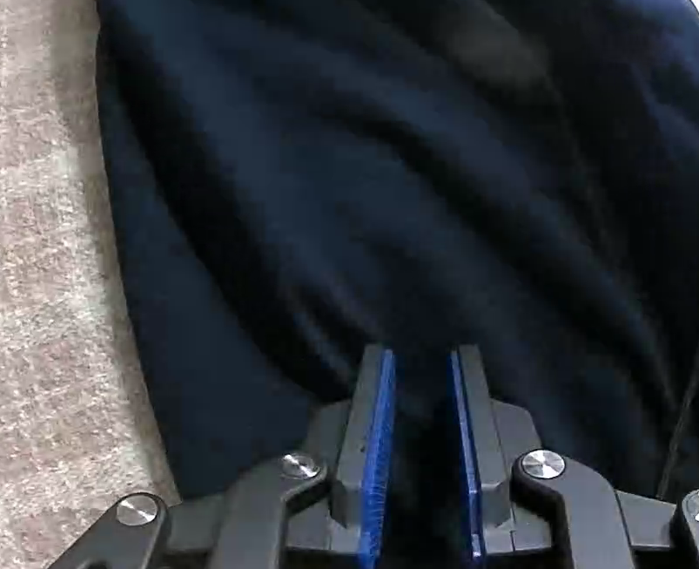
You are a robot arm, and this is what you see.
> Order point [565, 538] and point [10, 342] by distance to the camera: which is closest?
Should be point [565, 538].
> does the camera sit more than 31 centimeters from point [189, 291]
No.
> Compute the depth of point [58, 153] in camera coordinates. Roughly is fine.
Point [58, 153] sits about 14 centimeters away.
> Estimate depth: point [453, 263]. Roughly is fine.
Close to 14 centimeters.
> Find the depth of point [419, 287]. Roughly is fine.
13 centimeters from the camera.
